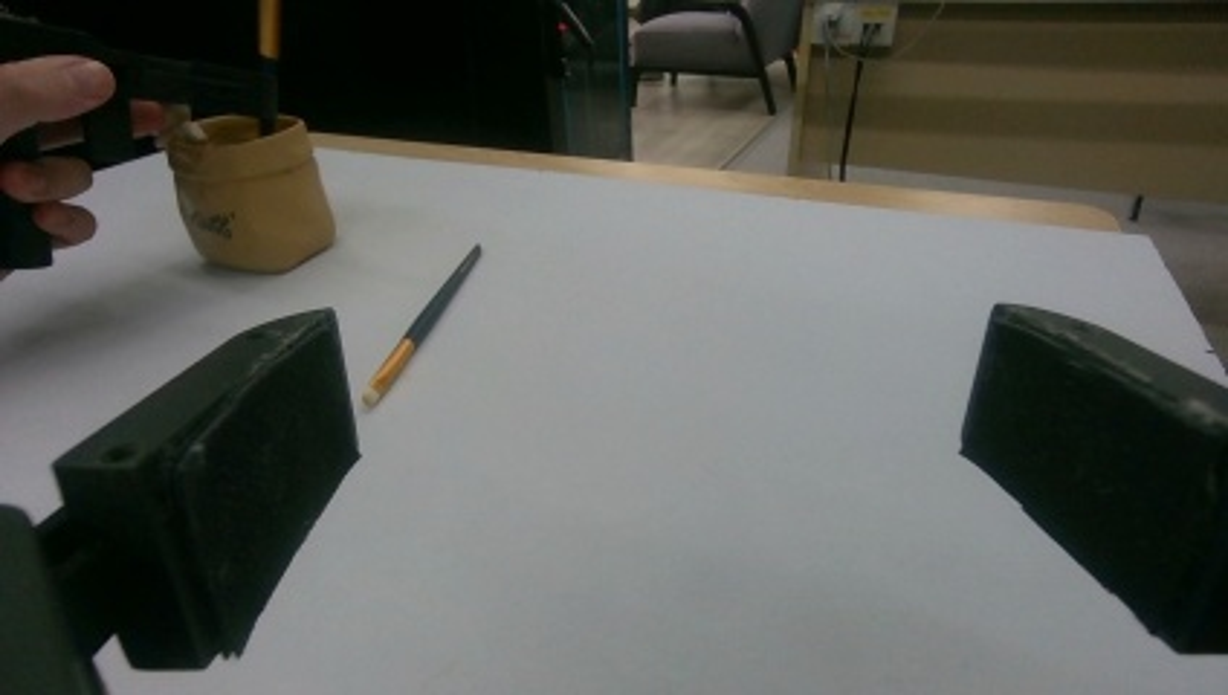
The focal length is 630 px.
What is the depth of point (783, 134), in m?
2.922
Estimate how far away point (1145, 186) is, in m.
1.295
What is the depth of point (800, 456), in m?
0.226
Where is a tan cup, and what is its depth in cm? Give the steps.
Pixel: (250, 189)
Edges: (180, 214), (316, 173)
Size in the image = √((316 - 180)² + (214 - 173)²) = 142 px
Physical size ≈ 8.1 cm
Distance from the camera = focal length × physical size / size in the image = 630 × 8.1 / 142 = 35.9 cm
